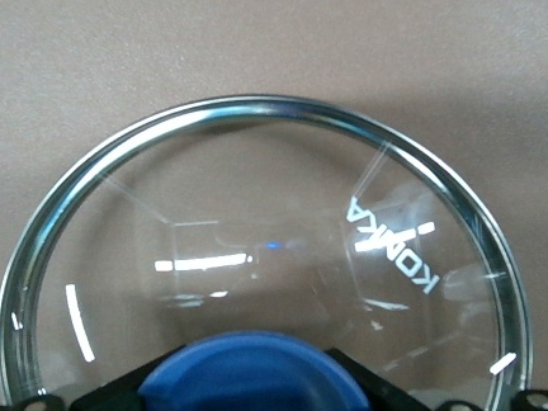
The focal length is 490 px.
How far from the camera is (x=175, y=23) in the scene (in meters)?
0.175

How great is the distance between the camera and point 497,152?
0.179m

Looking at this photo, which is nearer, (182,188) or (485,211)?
(485,211)

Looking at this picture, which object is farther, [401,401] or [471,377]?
[471,377]

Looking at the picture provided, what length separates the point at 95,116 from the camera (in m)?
0.181

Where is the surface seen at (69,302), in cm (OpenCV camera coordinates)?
(-7.3, 3.5, 18.0)

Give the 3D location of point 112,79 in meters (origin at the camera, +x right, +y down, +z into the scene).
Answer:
(-0.059, -0.046, 0.179)

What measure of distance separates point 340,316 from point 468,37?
11.0cm

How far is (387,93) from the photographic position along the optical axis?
0.578 feet

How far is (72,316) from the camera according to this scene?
0.181 metres

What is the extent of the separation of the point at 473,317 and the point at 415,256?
0.097 feet

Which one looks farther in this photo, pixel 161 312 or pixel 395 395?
pixel 161 312

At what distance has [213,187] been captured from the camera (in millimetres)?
170

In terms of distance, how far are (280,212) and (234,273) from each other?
27mm

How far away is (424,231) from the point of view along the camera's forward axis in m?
0.166

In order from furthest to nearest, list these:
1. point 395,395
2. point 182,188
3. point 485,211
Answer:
1. point 182,188
2. point 485,211
3. point 395,395

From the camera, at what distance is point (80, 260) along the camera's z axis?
0.586ft

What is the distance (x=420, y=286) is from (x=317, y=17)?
0.333 feet

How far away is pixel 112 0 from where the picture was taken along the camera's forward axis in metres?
0.174

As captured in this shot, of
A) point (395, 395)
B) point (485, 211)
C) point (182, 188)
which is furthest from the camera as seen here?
point (182, 188)

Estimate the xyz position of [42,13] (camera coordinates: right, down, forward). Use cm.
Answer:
(-8.3, -6.9, 17.5)

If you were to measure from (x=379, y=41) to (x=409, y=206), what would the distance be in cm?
6.0

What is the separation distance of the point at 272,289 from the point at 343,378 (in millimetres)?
57
